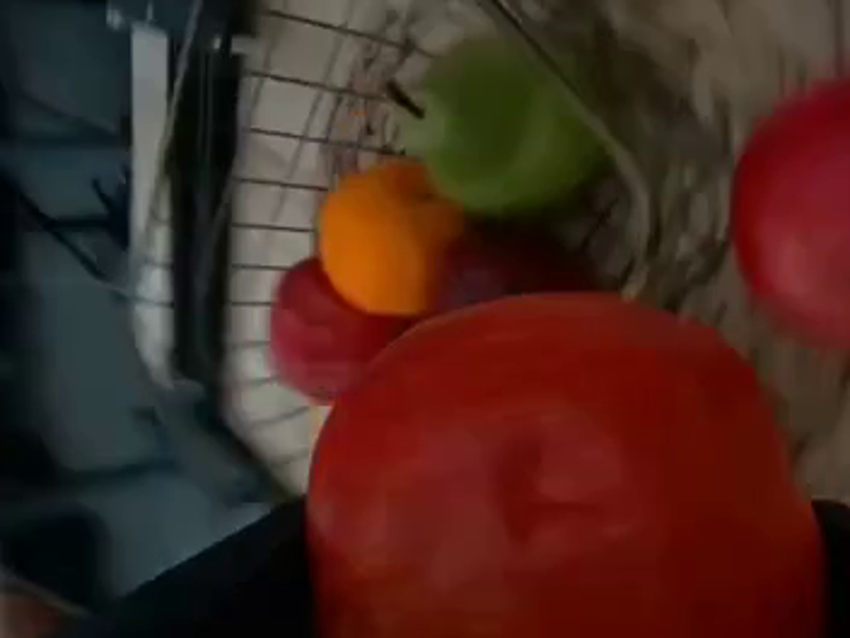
To come at the orange at pixel x=392, y=228 from its side facing the gripper, should you approach it from its left or right, in the camera's view? right
With pixel rows counted downward from the top edge, which has the larger row number, the orange at pixel x=392, y=228 or the red fruit at pixel x=563, y=532? the red fruit
Measuring horizontal pixel position from the image's left edge, is the red fruit at pixel x=563, y=532 nearer to that edge than the orange at pixel x=392, y=228? no
If someone viewed this photo upside down, would the red fruit at pixel x=563, y=532 look lower than the orange at pixel x=392, y=228 to them? no
